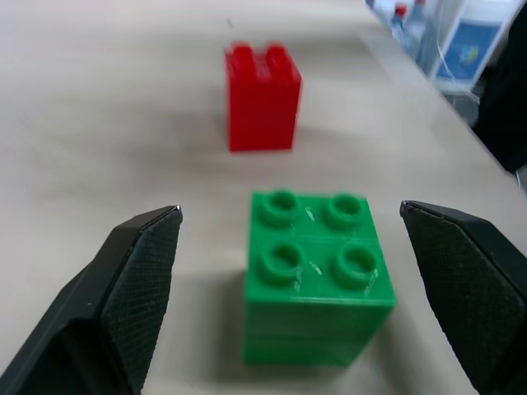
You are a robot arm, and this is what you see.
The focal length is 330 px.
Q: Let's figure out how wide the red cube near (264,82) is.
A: Approx. 3.3 centimeters
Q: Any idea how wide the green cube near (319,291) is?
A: Approx. 3.6 centimeters
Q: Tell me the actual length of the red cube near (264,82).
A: Approx. 5.2 centimeters
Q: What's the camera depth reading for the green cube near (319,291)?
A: Approx. 7.7 centimeters
